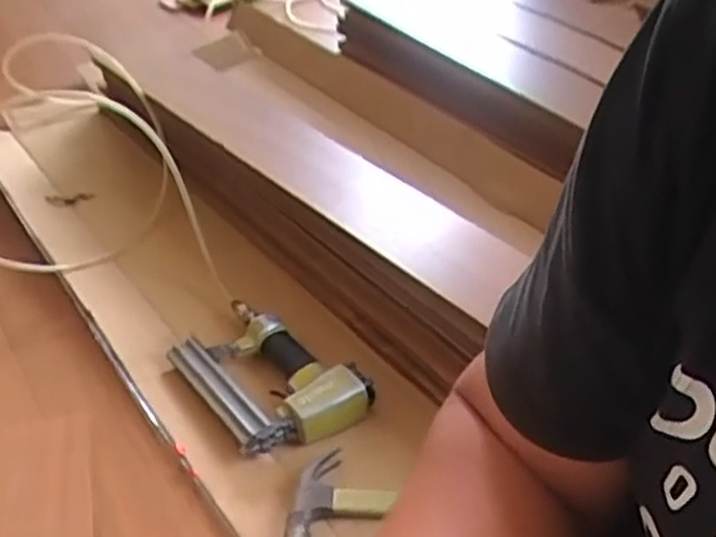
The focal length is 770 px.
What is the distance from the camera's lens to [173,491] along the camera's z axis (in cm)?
90.5

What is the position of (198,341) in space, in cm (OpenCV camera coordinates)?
(-21.5, 10.0, 105.4)

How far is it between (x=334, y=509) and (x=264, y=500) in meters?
0.085

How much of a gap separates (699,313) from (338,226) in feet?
2.691

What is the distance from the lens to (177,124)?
142.3 cm

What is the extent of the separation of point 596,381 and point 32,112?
1.564 m

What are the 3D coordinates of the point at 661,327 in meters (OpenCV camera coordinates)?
(0.110, 0.022, 0.274)

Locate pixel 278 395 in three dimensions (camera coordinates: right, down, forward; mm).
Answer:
(-98, 159, 964)

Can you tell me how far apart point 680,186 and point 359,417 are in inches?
29.32

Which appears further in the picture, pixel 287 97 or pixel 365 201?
pixel 287 97

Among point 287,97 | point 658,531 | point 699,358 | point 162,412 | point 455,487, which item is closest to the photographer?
point 699,358

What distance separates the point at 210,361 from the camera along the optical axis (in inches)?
40.36

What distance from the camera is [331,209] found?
3.431ft

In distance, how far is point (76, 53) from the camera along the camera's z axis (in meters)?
1.529

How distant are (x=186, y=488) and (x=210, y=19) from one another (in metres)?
1.867

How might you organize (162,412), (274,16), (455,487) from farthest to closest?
(274,16)
(162,412)
(455,487)

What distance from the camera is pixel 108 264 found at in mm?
1170

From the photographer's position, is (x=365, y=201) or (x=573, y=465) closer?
(x=573, y=465)

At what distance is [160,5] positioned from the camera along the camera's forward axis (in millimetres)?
2754

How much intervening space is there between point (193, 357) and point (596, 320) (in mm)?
797

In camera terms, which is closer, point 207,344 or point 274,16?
point 207,344

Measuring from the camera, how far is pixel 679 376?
0.260 m

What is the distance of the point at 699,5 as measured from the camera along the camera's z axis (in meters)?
0.255
